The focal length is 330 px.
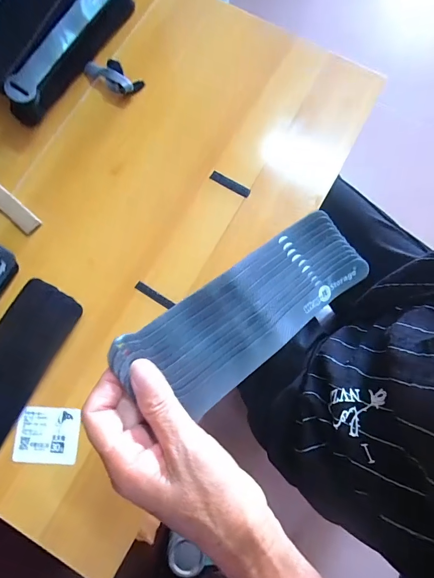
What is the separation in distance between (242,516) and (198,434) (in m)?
0.046

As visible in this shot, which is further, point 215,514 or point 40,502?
point 40,502

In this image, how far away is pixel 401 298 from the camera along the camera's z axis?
0.333m

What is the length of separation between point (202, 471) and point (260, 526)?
4.4 cm

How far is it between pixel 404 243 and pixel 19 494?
0.510 m

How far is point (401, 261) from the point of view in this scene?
416 millimetres

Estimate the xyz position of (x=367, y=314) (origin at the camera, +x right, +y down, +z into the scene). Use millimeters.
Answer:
(165, 28, 366)

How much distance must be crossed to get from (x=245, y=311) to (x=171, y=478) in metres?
0.114

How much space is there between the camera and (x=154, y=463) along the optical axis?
183mm

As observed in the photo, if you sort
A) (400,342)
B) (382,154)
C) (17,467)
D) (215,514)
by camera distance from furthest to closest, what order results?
1. (382,154)
2. (17,467)
3. (400,342)
4. (215,514)

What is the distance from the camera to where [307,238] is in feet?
0.885

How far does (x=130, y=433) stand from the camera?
0.645 ft

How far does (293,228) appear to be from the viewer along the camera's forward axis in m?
0.269

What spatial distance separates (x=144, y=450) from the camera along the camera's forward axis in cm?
18.8

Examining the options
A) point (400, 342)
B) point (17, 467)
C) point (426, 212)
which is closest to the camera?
point (400, 342)

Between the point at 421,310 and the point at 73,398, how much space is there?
33.6cm

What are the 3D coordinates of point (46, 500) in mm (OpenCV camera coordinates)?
(-155, 194, 306)

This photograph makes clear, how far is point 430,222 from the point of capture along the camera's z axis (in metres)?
1.509

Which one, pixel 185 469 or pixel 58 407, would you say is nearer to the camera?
pixel 185 469

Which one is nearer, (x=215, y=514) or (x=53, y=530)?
(x=215, y=514)

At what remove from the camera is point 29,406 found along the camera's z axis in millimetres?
325

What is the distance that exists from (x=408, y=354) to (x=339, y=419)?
0.280 feet

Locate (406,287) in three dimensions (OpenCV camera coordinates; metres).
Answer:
(0.188, -0.001, 0.334)
